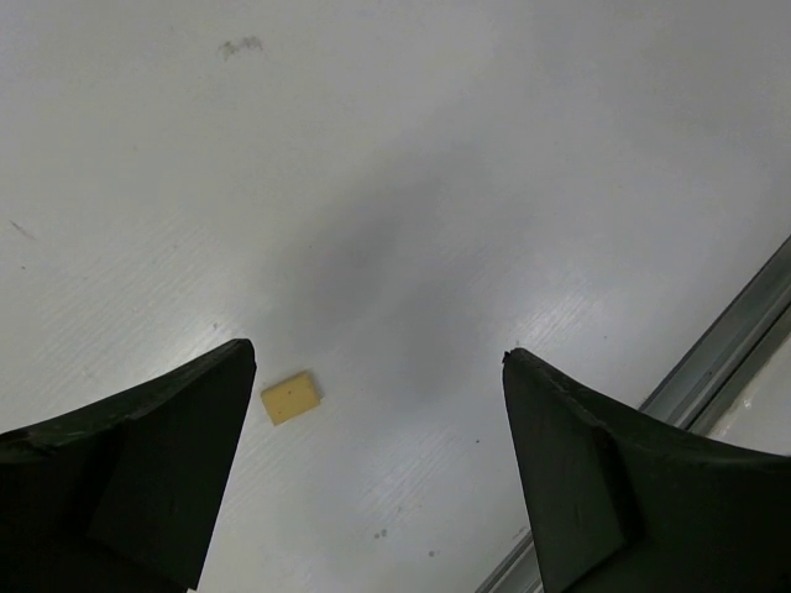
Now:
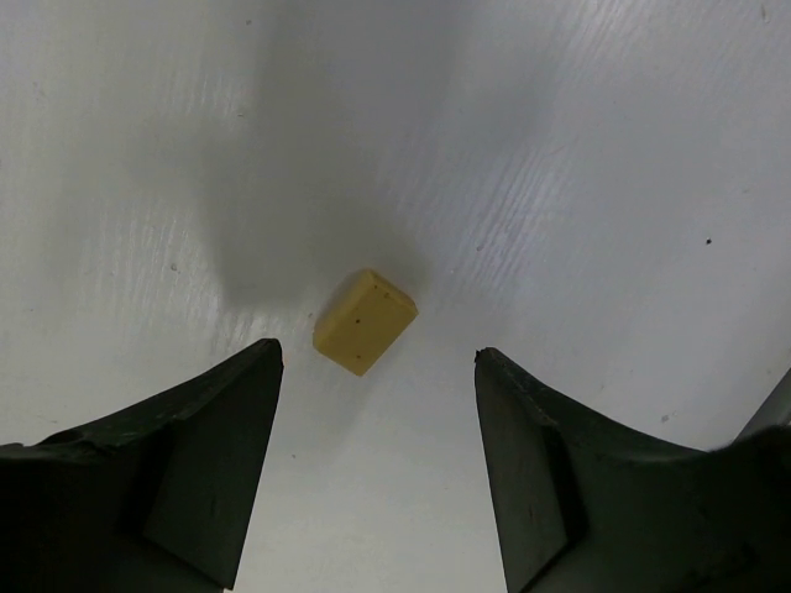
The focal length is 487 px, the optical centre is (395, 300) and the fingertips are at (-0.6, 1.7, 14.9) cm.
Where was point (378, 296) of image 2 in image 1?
[305, 384]
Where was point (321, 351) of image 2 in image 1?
[263, 402]
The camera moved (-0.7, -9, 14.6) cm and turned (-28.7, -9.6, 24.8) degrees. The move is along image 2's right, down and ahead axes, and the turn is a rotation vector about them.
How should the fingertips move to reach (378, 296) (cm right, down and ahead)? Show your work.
Match in image 1: (305, 384)
Lens distortion: small
With the camera's turn undone = (305, 384) rotated by (28.7, 9.6, -24.8) degrees = (376, 154)
Disparity in y = 154 - 296 = -142 px
Pixels from centre = 154 - 300 = -146 px
Depth = (focal length · move down - pixels from centre · move ahead) / disparity = (487 · (-9) - (-146) · 14.6) / (-142) = (-4383 - (-2131.6)) / (-142) = -2251.4 / (-142) = 15.9 cm
Right of the camera = (x - centre x) · depth / focal length = (378 - 395) · 15.9 / 487 = -0.6 cm
Down from the camera = (y - centre y) · depth / focal length = (296 - 300) · 15.9 / 487 = -0.1 cm
From the fingertips = (right, down, depth) - fingertips = (-0.6, -0.1, 15.9) - (-0.6, 1.7, 14.9) = (0.0, -1.8, 1.0) cm
If I closed now, would that point be between the fingertips? no
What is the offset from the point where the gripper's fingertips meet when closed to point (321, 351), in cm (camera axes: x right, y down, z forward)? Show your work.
Match in image 1: (263, 402)
Lens distortion: small
With the camera's turn undone = (263, 402) rotated by (28.7, 9.6, -24.8) degrees = (347, 188)
Disparity in y = 188 - 351 = -163 px
Pixels from centre = 188 - 300 = -112 px
Depth = (focal length · move down - pixels from centre · move ahead) / disparity = (487 · (-9) - (-112) · 14.6) / (-163) = (-4383 - (-1635.2)) / (-163) = -2747.8 / (-163) = 16.9 cm
Right of the camera = (x - centre x) · depth / focal length = (321 - 395) · 16.9 / 487 = -2.6 cm
Down from the camera = (y - centre y) · depth / focal length = (351 - 300) · 16.9 / 487 = 1.8 cm
From the fingertips = (right, down, depth) - fingertips = (-2.6, 1.8, 16.9) - (-0.6, 1.7, 14.9) = (-2.0, 0.1, 2.0) cm
If I closed now, would that point be between the fingertips? maybe
